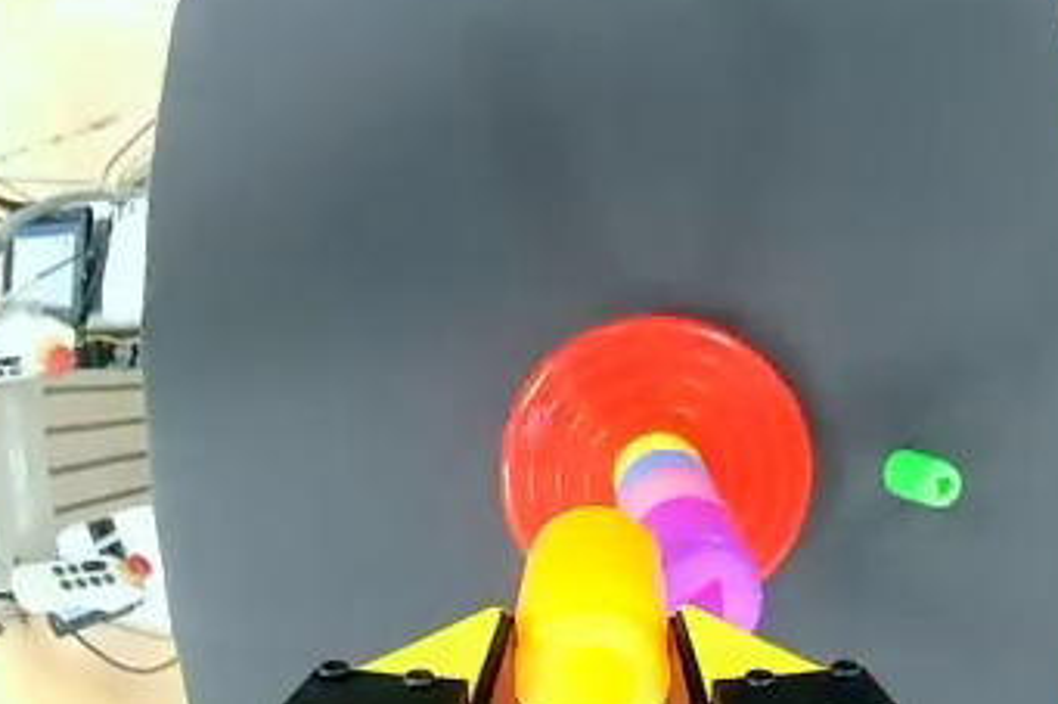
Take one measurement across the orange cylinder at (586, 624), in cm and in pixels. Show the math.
Actual span ≈ 2.6 cm
Opposite edges: (516, 624), (665, 624)
Span in the image = 665 − 516 = 149 px
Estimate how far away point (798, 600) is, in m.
0.370
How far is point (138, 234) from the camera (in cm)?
79.7
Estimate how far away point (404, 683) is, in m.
0.084
